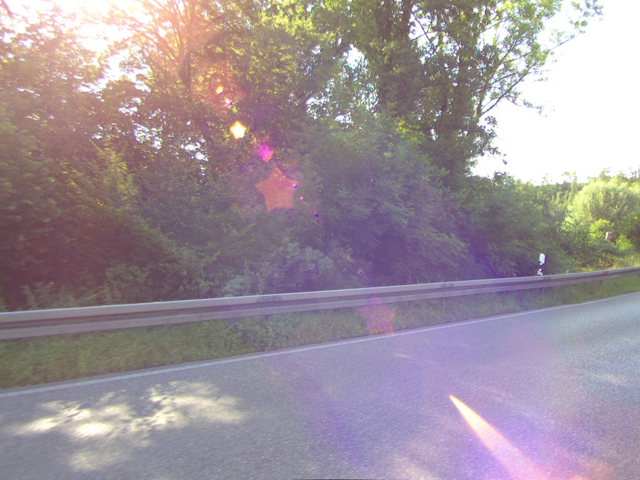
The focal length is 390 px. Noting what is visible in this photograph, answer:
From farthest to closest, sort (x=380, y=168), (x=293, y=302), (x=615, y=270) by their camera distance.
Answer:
(x=615, y=270)
(x=380, y=168)
(x=293, y=302)

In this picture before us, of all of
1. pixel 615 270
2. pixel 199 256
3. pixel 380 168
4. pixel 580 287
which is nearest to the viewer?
pixel 199 256

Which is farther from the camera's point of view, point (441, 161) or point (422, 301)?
point (441, 161)

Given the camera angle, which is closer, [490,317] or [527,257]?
[490,317]

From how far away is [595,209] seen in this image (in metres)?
51.6

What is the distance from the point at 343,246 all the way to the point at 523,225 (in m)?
5.50

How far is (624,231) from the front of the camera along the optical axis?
87.7 ft

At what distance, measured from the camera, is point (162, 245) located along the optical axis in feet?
25.9

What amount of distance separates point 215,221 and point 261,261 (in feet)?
4.68

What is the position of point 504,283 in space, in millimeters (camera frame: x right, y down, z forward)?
(4504, 1005, 9410)

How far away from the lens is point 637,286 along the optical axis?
1350 cm

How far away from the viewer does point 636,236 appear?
26.4m

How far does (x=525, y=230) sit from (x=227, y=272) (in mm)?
9183

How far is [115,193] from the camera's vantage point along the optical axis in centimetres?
716

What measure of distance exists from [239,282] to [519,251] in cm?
781

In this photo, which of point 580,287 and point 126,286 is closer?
point 126,286

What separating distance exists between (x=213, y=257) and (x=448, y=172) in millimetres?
9051

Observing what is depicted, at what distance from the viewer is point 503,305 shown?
29.1ft

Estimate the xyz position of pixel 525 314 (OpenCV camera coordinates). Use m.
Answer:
(4.40, 1.53, 8.23)

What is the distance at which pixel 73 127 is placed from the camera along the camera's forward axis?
1127 cm

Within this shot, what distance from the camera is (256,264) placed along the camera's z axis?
8.64 m

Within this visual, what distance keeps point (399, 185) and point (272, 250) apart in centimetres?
434

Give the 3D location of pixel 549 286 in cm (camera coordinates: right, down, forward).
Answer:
(660, 129, 1102)
